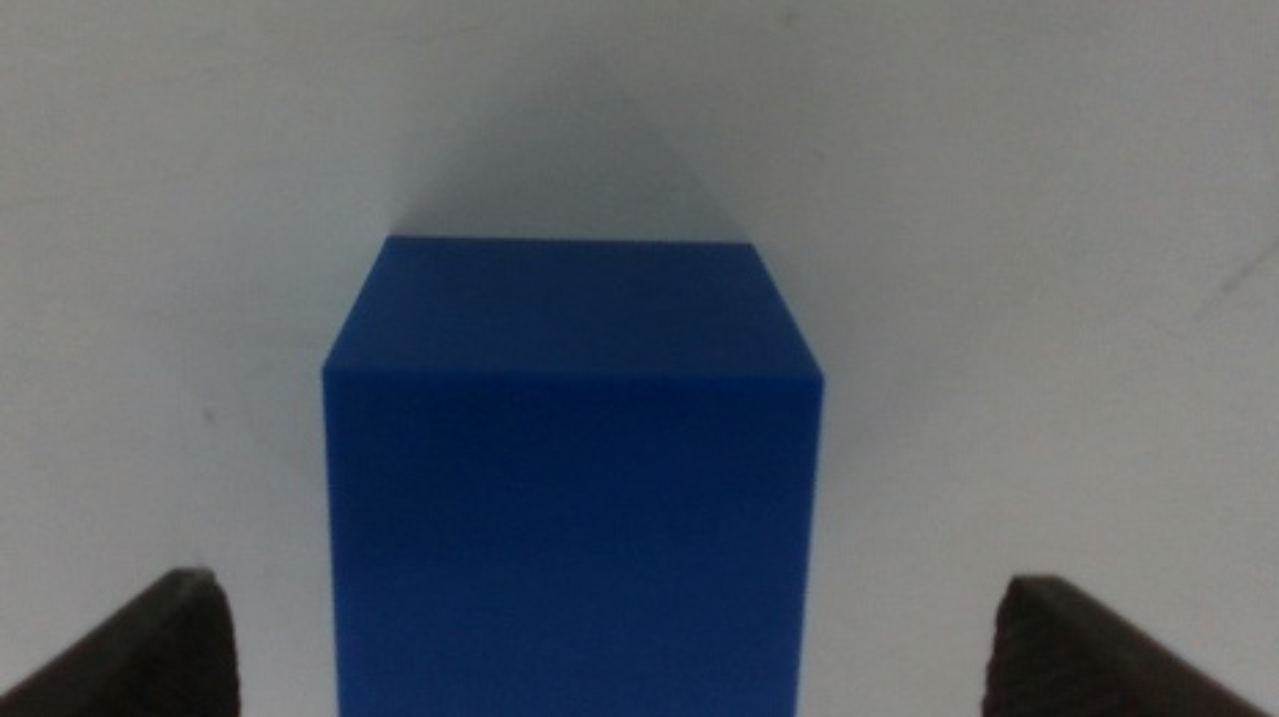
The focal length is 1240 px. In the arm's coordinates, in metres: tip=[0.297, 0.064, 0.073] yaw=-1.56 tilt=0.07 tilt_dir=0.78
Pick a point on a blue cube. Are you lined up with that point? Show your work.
Blue cube: pixel (576, 379)
Where the gripper would land: (616, 558)
Error right in the picture ≈ -0.005 m
Error up in the picture ≈ 0.021 m
Picture right, in the arm's axes = (cos(yaw), sin(yaw)) = (cos(-1.56), sin(-1.56)) = (0.011, -1.000)
Picture up, in the arm's axes = (-sin(yaw), cos(yaw)) = (1.000, 0.011)
Move = error right × picture right + error up × picture up = -0.005 × (0.011, -1.000) + 0.021 × (1.000, 0.011) = (0.021, 0.005) m
Target = tip + move = (0.297, 0.064) + (0.021, 0.005) = (0.318, 0.069) m
Distance to move = √(0.021² + 0.005²) = 0.022 m
Lined up (within 0.02 m)? 0.022 ≥ 0.02, so no
